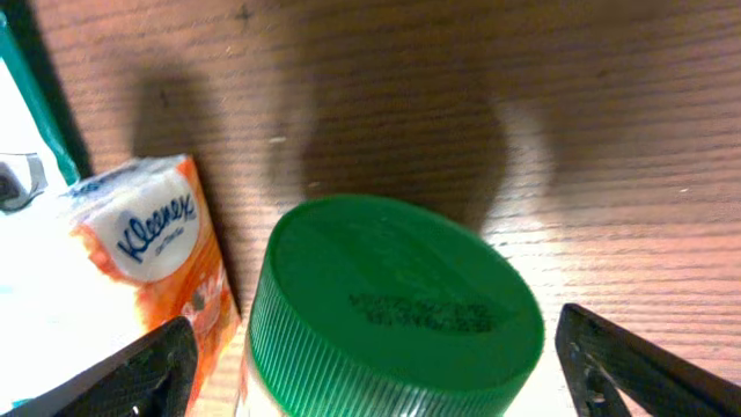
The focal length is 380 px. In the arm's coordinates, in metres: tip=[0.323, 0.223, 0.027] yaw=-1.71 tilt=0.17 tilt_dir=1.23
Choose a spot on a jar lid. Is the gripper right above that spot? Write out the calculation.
Jar lid: at (394, 307)
Spot straight below the gripper: (385, 265)
Gap right in the picture ≈ 0.007 m
Gap up in the picture ≈ 0.020 m (as if seen from straight overhead; perspective puts the point's pixel below the landing spot)
Picture right, in the arm's axes = (cos(yaw), sin(yaw)) = (cos(-1.71), sin(-1.71)) = (-0.139, -0.990)
Picture up, in the arm's axes = (-sin(yaw), cos(yaw)) = (0.990, -0.139)
Move = gap right · picture right + gap up · picture up = 0.007 · (-0.139, -0.990) + 0.020 · (0.990, -0.139) = (0.019, -0.010) m
New position = tip + move = (0.323, 0.223) + (0.019, -0.010) = (0.342, 0.213) m
Length of the move = √(0.019² + (-0.010)²) = 0.021 m
Lined up (within 0.02 m)? 0.021 ≥ 0.02, so no
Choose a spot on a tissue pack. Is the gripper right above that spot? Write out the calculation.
Tissue pack: at (162, 250)
Spot straight below the gripper: (385, 265)
Gap right in the picture ≈ -0.058 m
Gap up in the picture ≈ 0.017 m
Picture right, in the arm's axes = (cos(yaw), sin(yaw)) = (cos(-1.71), sin(-1.71)) = (-0.139, -0.990)
Picture up, in the arm's axes = (-sin(yaw), cos(yaw)) = (0.990, -0.139)
Move = gap right · picture right + gap up · picture up = -0.058 · (-0.139, -0.990) + 0.017 · (0.990, -0.139) = (0.025, 0.055) m
New position = tip + move = (0.323, 0.223) + (0.025, 0.055) = (0.348, 0.278) m
Length of the move = √(0.025² + 0.055²) = 0.060 m
Lined up (within 0.02 m)? 0.060 ≥ 0.02, so no
